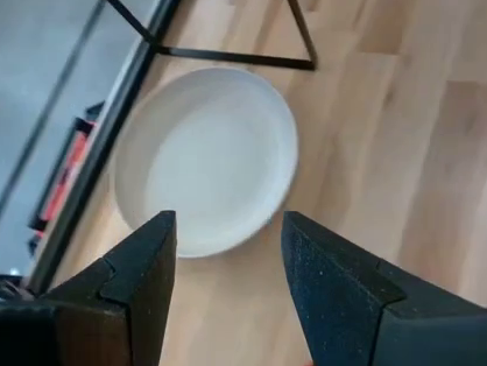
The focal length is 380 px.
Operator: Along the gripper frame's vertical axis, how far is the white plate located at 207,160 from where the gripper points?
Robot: 0.08 meters down.
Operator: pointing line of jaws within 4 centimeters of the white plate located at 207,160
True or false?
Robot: False.
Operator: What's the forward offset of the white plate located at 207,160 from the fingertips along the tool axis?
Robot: About 0.28 meters.
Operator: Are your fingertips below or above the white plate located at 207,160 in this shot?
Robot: Below.
